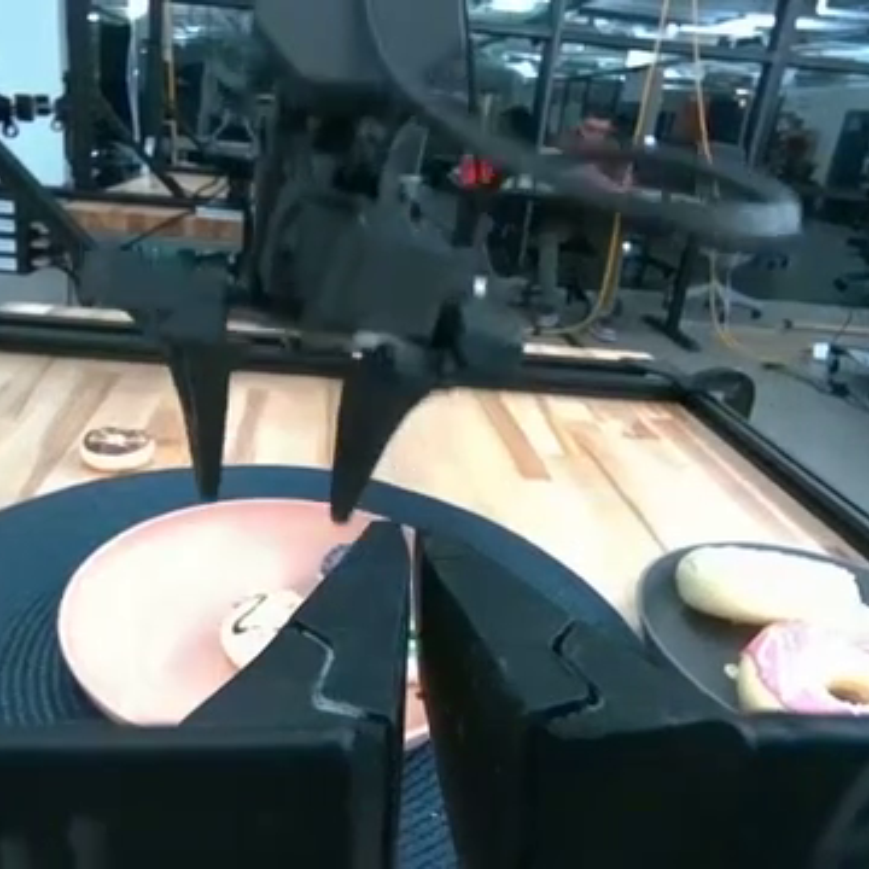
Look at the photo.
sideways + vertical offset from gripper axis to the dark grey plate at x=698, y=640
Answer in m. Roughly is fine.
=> right by 0.16, down by 0.18
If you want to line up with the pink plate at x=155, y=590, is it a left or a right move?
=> left
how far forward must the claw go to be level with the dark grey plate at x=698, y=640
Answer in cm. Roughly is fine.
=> 23
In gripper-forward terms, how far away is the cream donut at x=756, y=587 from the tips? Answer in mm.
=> 240
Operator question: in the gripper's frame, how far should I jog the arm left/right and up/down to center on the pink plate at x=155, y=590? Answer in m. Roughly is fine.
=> left by 0.11, down by 0.15
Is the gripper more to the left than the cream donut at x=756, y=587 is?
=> yes
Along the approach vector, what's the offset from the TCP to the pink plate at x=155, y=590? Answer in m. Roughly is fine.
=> 0.24
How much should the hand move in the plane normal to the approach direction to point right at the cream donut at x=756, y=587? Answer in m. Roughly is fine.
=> right by 0.19, down by 0.15
